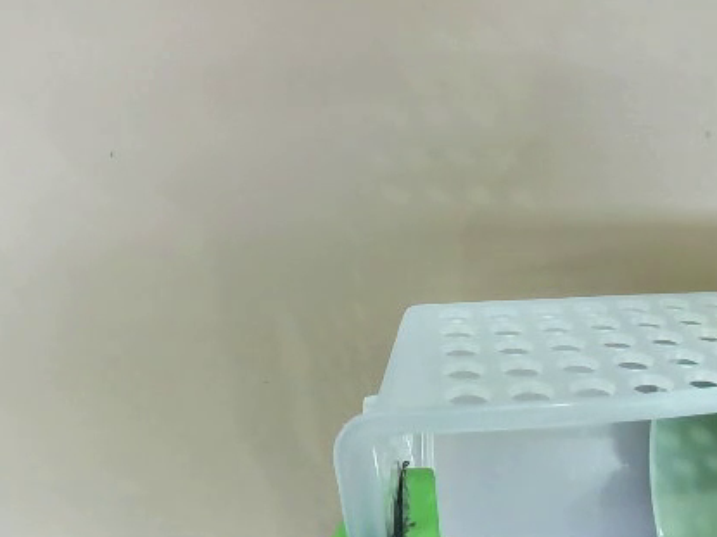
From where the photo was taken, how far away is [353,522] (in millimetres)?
109

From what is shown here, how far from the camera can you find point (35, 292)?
0.693 ft

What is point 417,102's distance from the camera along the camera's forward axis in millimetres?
170

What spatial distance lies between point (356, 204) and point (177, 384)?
9.1 cm

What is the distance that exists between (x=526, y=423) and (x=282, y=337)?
4.38 inches

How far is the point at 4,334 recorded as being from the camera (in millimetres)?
221

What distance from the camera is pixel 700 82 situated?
15.4cm

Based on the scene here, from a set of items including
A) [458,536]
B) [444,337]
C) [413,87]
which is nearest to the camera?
[444,337]

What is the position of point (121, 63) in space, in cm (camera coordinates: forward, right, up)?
(17.9, -7.3, 6.5)

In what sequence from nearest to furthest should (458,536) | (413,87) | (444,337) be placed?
(444,337) → (413,87) → (458,536)

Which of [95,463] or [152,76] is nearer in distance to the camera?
[152,76]

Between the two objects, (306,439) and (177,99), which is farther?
(306,439)

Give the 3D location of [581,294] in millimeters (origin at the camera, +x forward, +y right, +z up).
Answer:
(178, 66, -7)

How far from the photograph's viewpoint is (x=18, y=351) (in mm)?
222

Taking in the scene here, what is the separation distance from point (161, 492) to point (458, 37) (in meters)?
0.20

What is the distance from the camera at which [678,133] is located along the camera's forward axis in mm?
160

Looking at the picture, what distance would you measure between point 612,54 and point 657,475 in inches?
5.13

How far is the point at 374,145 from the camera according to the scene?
0.18m

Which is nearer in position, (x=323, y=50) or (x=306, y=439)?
(x=323, y=50)

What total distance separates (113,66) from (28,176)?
0.05 m

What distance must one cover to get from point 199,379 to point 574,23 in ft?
0.54

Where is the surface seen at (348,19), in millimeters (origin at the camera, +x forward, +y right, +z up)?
(166, -3, 70)

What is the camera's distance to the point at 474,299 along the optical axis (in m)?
0.18
